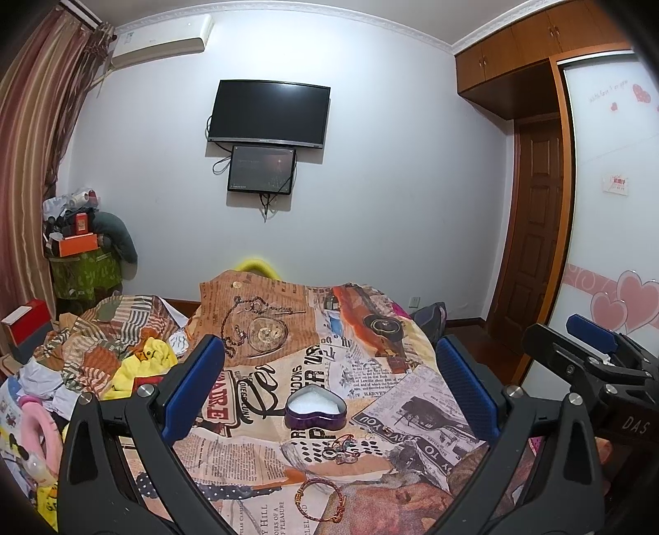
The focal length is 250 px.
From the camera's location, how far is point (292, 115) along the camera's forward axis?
4.392 ft

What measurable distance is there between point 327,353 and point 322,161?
1265 mm

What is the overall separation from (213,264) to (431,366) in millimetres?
1395

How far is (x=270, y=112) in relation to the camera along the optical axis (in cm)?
130.5

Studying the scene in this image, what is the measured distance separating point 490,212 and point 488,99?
39.17 inches

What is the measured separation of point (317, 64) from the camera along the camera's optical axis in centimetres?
132.1

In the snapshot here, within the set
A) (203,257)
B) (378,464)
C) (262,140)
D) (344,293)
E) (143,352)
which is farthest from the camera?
(203,257)

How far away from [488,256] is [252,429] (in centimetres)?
229.9

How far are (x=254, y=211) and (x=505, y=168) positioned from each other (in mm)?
2180

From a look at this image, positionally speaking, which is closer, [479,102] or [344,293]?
[344,293]

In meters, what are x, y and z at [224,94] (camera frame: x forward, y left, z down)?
(1.205, 0.652, -1.052)

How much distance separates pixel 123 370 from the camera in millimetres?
437

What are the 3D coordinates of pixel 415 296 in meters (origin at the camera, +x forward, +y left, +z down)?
(1.912, -0.675, 0.252)

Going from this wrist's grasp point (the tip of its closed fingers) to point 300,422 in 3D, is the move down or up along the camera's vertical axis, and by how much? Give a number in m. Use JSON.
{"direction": "down", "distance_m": 0.211}

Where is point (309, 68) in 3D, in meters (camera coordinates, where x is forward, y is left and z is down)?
(1.321, 0.133, -1.325)

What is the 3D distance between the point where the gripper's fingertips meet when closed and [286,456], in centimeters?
27.9

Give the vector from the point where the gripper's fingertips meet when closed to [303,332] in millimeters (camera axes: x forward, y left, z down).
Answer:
(596, 78, 163)

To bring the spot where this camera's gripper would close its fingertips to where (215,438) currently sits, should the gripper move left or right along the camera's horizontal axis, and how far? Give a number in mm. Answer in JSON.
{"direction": "left", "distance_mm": 171}

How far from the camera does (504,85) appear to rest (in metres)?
1.11

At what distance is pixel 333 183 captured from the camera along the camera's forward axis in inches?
61.62

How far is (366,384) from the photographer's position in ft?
1.58

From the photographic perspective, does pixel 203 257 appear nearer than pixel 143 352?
No

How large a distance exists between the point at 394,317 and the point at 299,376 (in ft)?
1.79

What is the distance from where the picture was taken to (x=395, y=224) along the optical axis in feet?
5.64

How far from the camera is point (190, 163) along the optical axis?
1.34 meters

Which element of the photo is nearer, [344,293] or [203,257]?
[344,293]

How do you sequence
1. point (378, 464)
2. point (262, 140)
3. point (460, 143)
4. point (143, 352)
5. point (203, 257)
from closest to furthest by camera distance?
point (378, 464) → point (143, 352) → point (262, 140) → point (203, 257) → point (460, 143)
